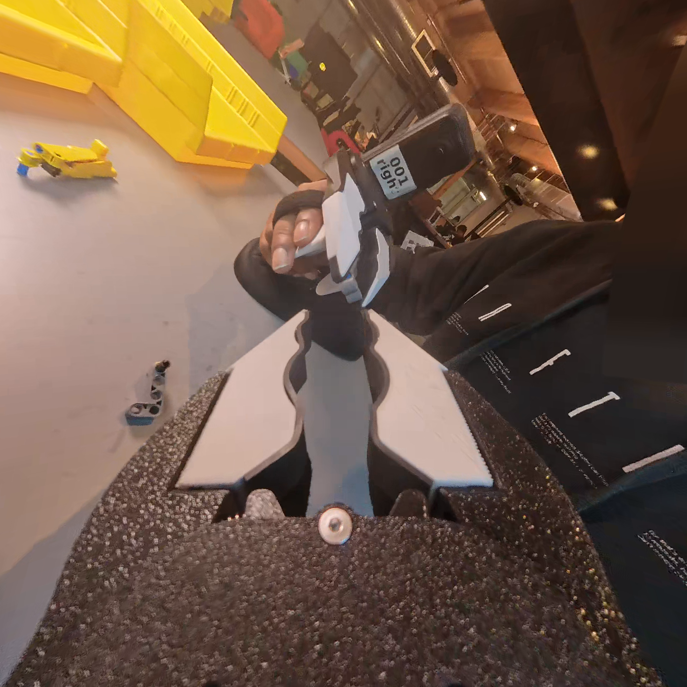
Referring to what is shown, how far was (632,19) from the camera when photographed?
2549 mm

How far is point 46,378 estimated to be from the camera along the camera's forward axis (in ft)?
0.457

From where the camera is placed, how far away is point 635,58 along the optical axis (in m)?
2.723

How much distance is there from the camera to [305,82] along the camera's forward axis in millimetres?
3347

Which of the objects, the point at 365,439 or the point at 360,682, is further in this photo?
the point at 365,439

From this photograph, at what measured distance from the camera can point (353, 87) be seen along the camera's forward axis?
447.2 cm

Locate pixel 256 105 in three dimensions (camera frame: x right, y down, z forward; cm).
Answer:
(-14.0, -38.3, 46.4)

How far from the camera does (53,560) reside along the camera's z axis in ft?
0.355

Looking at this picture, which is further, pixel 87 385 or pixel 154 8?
pixel 154 8

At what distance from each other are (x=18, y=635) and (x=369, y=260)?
0.225 m

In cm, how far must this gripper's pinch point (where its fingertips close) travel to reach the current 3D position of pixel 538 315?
22.2

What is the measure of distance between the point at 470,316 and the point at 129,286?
0.315m

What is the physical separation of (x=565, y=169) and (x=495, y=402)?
5115mm

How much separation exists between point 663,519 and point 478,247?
0.325 meters

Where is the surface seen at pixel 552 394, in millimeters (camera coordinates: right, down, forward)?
(171, 41, 235)

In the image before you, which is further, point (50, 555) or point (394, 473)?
point (50, 555)

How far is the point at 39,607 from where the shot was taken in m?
0.100

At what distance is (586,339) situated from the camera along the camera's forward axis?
0.242 meters

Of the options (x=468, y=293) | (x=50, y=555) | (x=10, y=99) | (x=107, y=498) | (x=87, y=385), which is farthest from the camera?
(x=468, y=293)

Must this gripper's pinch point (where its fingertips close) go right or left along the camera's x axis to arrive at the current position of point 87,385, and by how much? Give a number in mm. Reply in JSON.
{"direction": "left", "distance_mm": 132}

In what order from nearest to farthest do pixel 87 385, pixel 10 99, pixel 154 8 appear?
pixel 87 385, pixel 10 99, pixel 154 8

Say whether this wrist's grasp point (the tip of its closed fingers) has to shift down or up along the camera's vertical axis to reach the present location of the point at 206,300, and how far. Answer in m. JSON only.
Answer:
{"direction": "up", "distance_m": 0.022}

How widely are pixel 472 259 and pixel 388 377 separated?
1.178 ft

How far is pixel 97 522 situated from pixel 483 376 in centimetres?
28.7

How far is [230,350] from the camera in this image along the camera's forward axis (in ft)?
0.758

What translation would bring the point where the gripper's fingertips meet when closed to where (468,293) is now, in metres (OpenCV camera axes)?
(0.167, -0.053, 0.234)

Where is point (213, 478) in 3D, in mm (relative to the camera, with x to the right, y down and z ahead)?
(-29, 30, 64)
